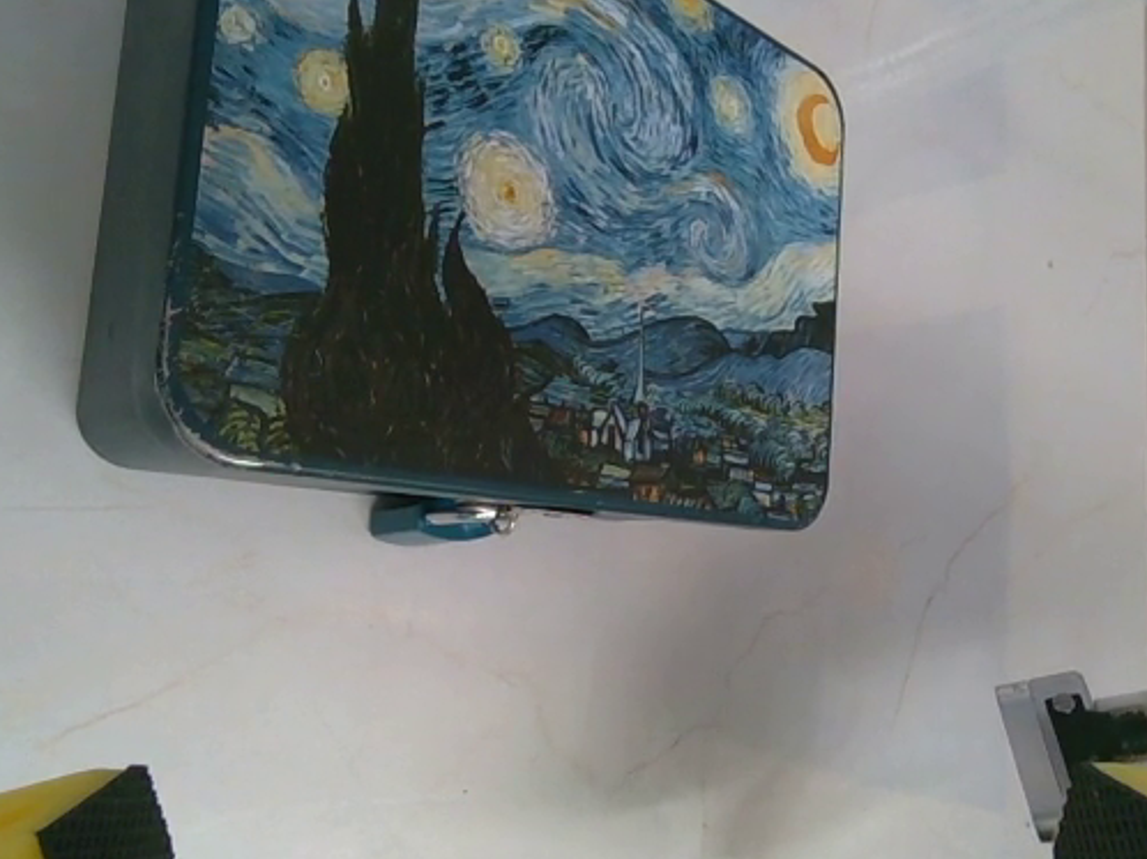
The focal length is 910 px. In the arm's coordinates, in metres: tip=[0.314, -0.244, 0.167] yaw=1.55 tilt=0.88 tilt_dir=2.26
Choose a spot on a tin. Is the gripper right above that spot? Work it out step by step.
Tin: pixel (519, 224)
Going straight down, the gripper lands at: (157, 669)
Error right in the picture ≈ 0.043 m
Error up in the picture ≈ 0.092 m
Picture right, in the arm's axes = (cos(yaw), sin(yaw)) = (cos(1.55), sin(1.55)) = (0.021, 1.000)
Picture up, in the arm's axes = (-sin(yaw), cos(yaw)) = (-1.000, 0.021)
Move = error right · picture right + error up · picture up = 0.043 · (0.021, 1.000) + 0.092 · (-1.000, 0.021) = (-0.091, 0.045) m
Goal = tip + move = (0.314, -0.244) + (-0.091, 0.045) = (0.223, -0.199) m
Length of the move = √((-0.091)² + 0.045²) = 0.102 m
Lined up (within 0.02 m)? 0.102 ≥ 0.02, so no
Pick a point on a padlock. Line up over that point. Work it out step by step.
Padlock: pixel (438, 521)
Going straight down, the gripper lands at: (157, 669)
Error right in the picture ≈ 0.055 m
Error up in the picture ≈ 0.033 m
Picture right, in the arm's axes = (cos(yaw), sin(yaw)) = (cos(1.55), sin(1.55)) = (0.021, 1.000)
Picture up, in the arm's axes = (-sin(yaw), cos(yaw)) = (-1.000, 0.021)
Move = error right · picture right + error up · picture up = 0.055 · (0.021, 1.000) + 0.033 · (-1.000, 0.021) = (-0.032, 0.056) m
Goal = tip + move = (0.314, -0.244) + (-0.032, 0.056) = (0.282, -0.188) m
Length of the move = √((-0.032)² + 0.056²) = 0.064 m
Lined up before the move (within 0.02 m)? 0.064 ≥ 0.02, so no
